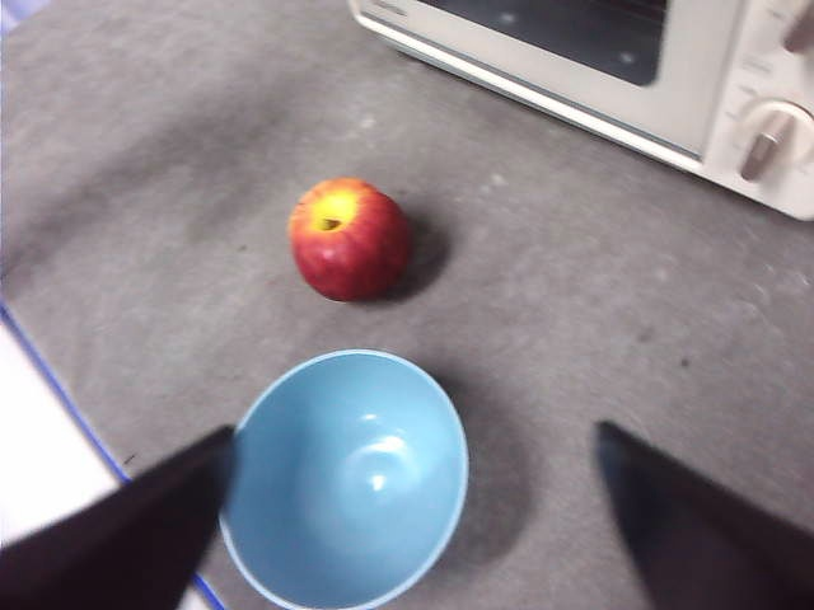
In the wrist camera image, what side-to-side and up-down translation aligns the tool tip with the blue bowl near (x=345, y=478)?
left: 2 inches / down: 5 inches
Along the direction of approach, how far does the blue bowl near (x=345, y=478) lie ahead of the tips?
approximately 6 inches
